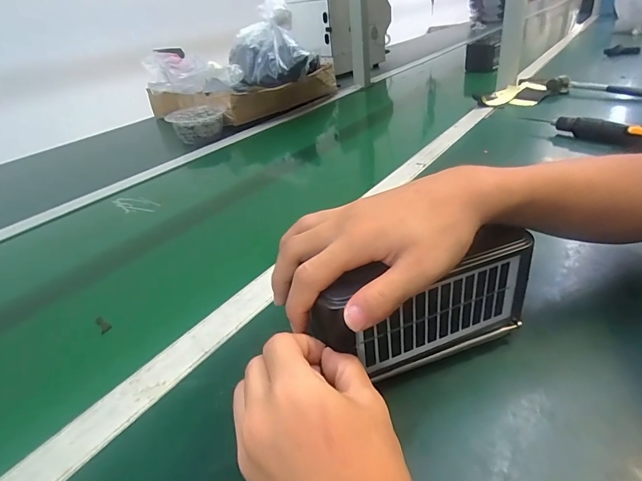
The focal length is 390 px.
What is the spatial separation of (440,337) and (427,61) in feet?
5.31

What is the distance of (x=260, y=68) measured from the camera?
3.447 ft

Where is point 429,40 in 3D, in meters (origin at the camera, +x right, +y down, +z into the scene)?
(0.719, -1.328, 2.519)

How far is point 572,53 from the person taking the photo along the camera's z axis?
205.5 centimetres

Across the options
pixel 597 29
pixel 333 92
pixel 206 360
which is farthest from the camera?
pixel 597 29

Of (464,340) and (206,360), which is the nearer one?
(464,340)

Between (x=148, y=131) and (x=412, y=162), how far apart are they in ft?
2.83

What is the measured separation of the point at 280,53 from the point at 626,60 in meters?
1.17

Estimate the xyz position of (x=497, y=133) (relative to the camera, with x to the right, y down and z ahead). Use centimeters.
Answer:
(35.1, -21.2, 76.2)

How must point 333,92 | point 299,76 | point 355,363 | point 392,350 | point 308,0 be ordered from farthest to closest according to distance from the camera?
point 308,0, point 333,92, point 299,76, point 392,350, point 355,363

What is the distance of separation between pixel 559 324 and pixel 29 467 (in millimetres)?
464

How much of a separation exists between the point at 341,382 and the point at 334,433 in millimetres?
48

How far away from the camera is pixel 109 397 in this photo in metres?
0.33

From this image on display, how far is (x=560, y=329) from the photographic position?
396 mm

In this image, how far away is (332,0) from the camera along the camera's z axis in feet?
4.27

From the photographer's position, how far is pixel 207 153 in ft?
2.83

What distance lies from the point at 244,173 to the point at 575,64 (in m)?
2.03

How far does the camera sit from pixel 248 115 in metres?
1.00

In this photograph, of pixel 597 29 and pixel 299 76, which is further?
pixel 597 29

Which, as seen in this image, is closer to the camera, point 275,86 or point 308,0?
point 275,86

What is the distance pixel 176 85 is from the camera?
3.414 ft

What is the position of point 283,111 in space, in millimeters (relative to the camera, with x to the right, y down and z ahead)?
(-104, -358, 1069)

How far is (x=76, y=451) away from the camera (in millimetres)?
294
